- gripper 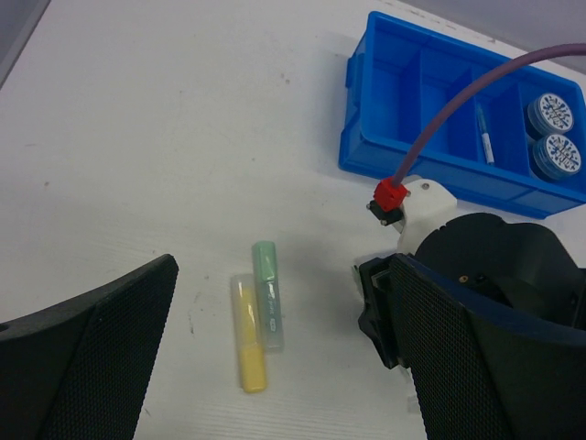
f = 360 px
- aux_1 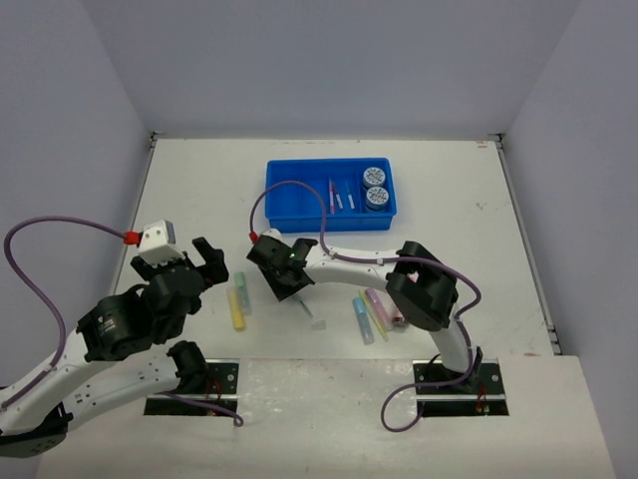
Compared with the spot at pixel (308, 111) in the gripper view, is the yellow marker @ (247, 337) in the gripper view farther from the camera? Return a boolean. False
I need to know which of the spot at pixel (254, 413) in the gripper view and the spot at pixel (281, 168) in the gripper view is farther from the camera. The spot at pixel (281, 168) in the gripper view.
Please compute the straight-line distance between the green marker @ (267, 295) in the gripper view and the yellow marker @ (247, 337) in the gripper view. 0.047 meters.
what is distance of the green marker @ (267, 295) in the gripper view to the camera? 0.380 meters.
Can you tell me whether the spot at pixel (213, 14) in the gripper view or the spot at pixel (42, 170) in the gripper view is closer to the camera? The spot at pixel (42, 170) in the gripper view.
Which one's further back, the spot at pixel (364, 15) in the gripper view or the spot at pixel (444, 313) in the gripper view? The spot at pixel (364, 15) in the gripper view.
